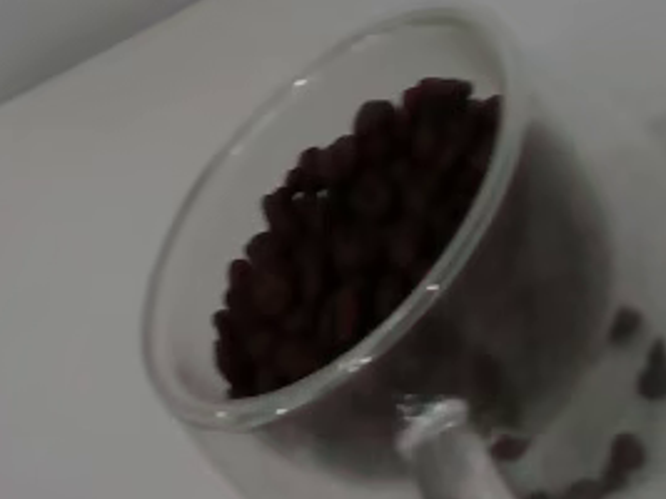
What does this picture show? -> A clear cup with a handle, partly filled with small dark bean-like pieces, sits on a pale surface with a few more pieces scattered beside it.
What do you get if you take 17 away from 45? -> Taking 17 away from 45 leaves 28.
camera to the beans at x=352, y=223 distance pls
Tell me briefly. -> I'd say 29.1cm.
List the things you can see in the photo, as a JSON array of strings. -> ["clear cup with a handle", "dark bean-like pieces in the cup", "scattered dark pieces", "pale surface"]
